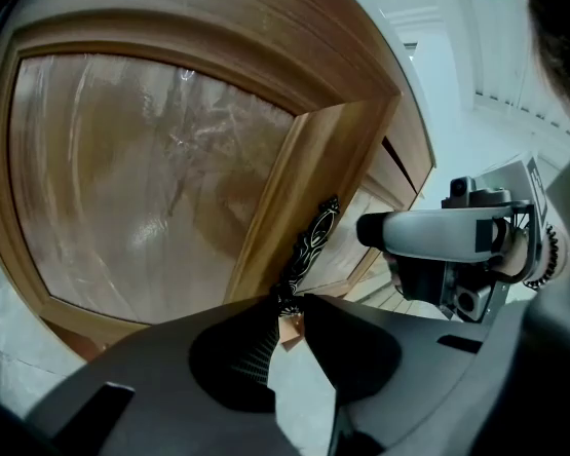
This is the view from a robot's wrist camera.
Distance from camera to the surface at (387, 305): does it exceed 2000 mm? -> No.
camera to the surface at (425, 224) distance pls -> Somewhere near 6.6 cm.
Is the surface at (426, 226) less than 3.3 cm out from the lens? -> No.
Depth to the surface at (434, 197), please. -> Around 150.6 cm.
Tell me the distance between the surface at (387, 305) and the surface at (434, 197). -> Best guess: 169.0 cm.
